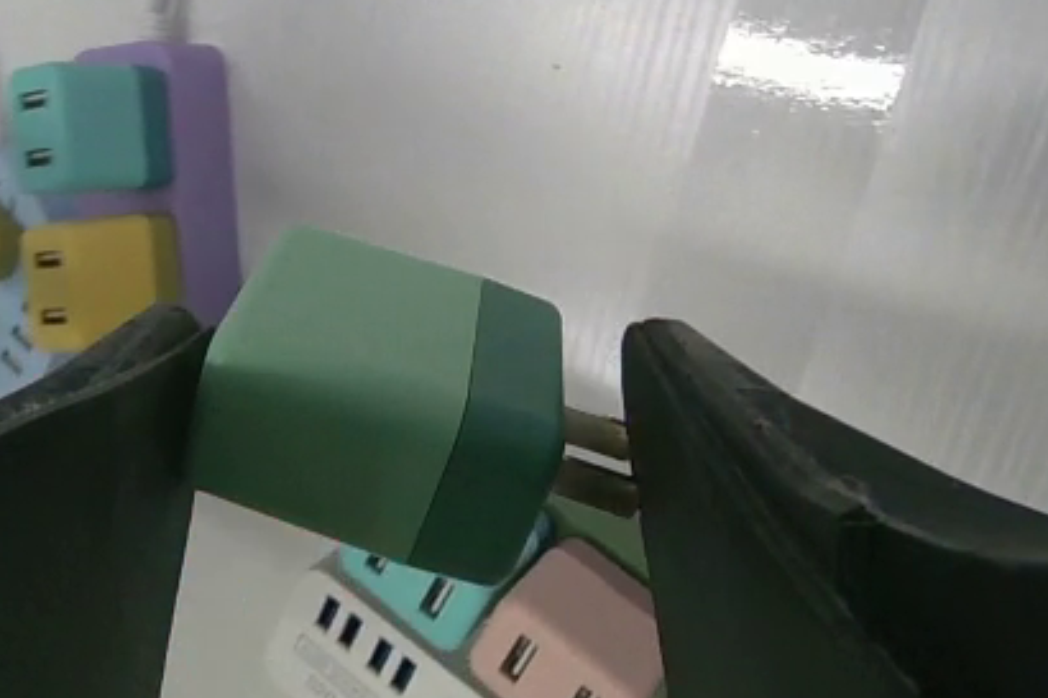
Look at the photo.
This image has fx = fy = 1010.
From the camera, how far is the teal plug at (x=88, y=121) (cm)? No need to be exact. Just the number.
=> 31
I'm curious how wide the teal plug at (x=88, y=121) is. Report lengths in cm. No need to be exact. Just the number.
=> 5
